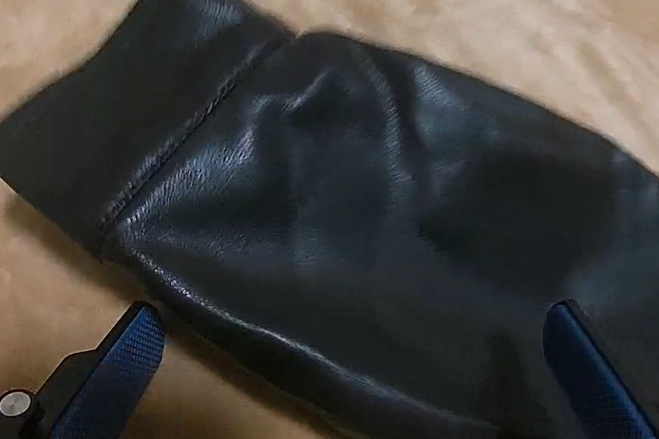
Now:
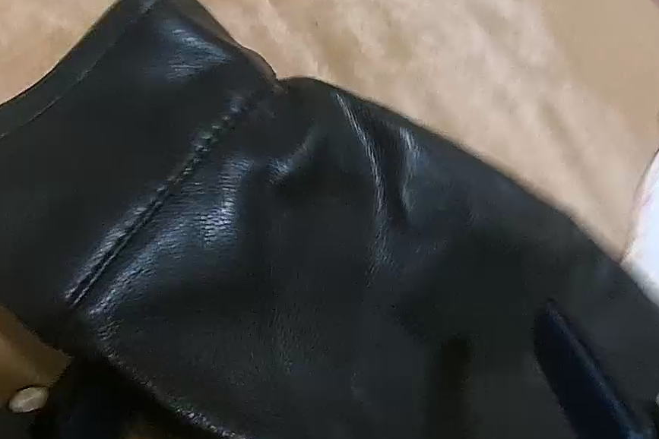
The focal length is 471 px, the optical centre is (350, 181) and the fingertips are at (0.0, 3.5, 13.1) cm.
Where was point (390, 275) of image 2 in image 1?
[412, 191]
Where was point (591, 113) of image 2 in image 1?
[635, 54]
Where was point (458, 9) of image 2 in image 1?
out of view
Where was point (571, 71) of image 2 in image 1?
[610, 17]
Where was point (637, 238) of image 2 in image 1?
out of view
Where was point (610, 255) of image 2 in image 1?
out of view
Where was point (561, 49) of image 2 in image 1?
out of view
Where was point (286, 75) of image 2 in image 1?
[307, 31]
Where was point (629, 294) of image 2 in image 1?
out of view
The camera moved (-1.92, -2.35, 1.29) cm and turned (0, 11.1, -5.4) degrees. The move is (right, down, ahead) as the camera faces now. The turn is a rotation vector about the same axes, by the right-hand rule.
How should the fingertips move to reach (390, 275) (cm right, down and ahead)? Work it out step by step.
Match in image 1: (412, 191)
Lens distortion: small
With the camera's turn undone = (412, 191) rotated by (0, -11.1, 5.4) degrees = (319, 192)
Shift in y = 192 - 275 = -83 px
Pixels from centre = 192 - 181 = 11 px
Depth = (focal length * move down - pixels from centre * move ahead) / shift = (471 * (-2.35) - 11 * 1.29) / (-83) = (-1106.85 - 14.19) / (-83) = -1121.04 / (-83) = 13.5 cm
Right of the camera = (x - centre x) * depth / focal length = (390 - 350) * 13.5 / 471 = 1.1 cm
Down from the camera = (y - centre y) * depth / focal length = (275 - 181) * 13.5 / 471 = 2.7 cm
From the fingertips = (right, down, depth) - fingertips = (1.1, 2.7, 13.5) - (0.0, 3.5, 13.1) = (1.1, -0.8, 0.4) cm
Would closing now pinch that exact spot? maybe
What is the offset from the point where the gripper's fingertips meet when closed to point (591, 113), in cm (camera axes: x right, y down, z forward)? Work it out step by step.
Match in image 1: (635, 54)
Lens distortion: too large to triangulate
Estimated depth ~ 27.9 cm
Right of the camera ~ 15.9 cm
Down from the camera ~ -4.5 cm
From the fingertips = (right, down, depth) - fingertips = (15.9, -4.5, 27.9) - (0.0, 3.5, 13.1) = (15.9, -8.0, 14.8) cm
Would closing now pinch that exact spot? no
